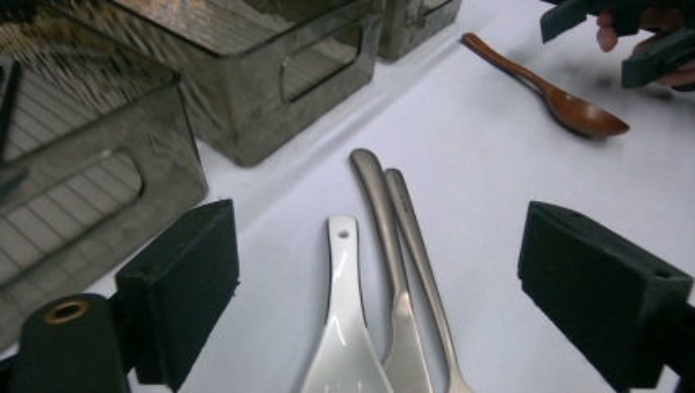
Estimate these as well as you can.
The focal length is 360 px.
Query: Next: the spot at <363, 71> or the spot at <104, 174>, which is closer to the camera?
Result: The spot at <104, 174>.
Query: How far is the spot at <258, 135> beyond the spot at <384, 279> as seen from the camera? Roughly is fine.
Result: 28 mm.
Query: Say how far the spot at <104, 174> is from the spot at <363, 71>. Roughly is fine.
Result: 194 mm.
